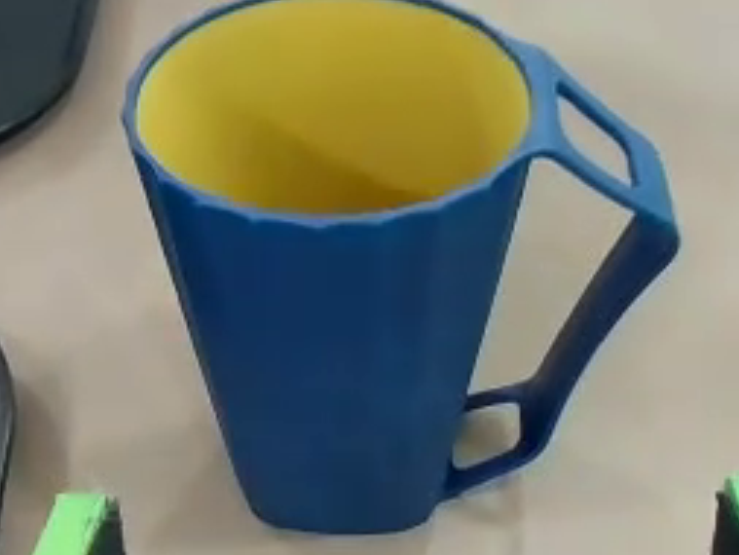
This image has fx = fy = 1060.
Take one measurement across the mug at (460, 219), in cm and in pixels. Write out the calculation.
Actual size ≈ 10.0 cm
Opposite edges: (181, 310), (656, 157)
Size in the image = sqrt((656 - 181)^2 + (310 - 157)^2) = 499 px
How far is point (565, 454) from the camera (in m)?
0.28
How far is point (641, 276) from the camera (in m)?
0.21
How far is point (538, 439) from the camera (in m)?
0.25
